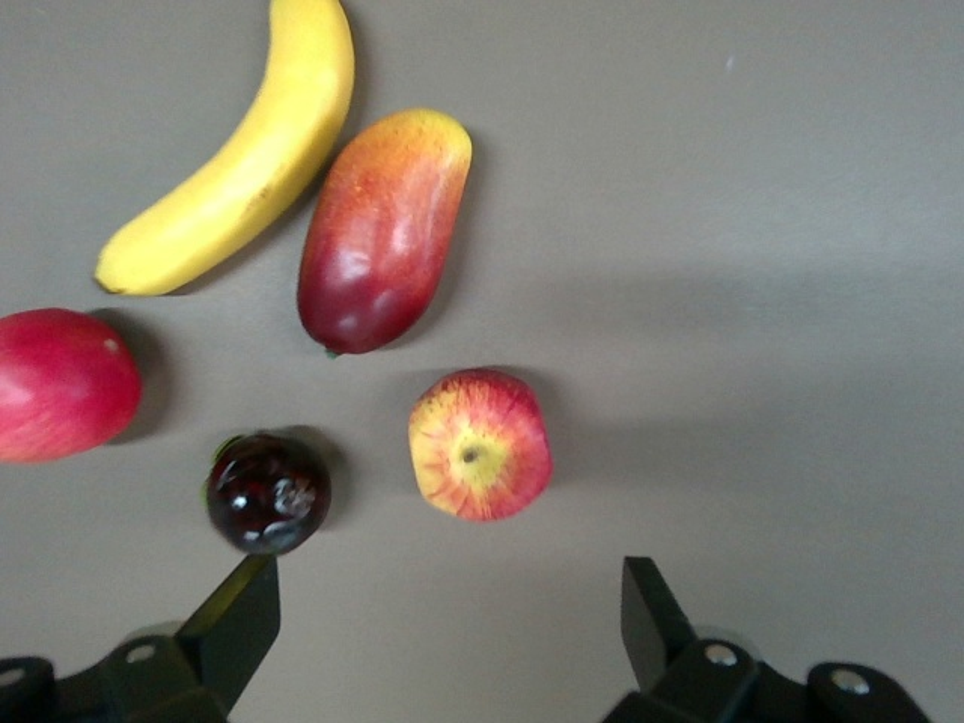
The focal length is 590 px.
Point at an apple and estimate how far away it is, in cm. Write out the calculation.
Position in the image: (476, 428)
Opposite edges: (463, 371), (494, 518)
Size in pixels = √((494 - 463)² + (518 - 371)²) = 150 px
Physical size ≈ 6.9 cm
Depth = focal length · physical size / size in pixels = 590 · 6.9 / 150 = 27.1 cm
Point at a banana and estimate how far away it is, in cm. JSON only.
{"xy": [282, 142], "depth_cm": 26.8}
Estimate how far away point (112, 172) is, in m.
0.308
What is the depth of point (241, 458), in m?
0.279
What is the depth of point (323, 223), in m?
0.257
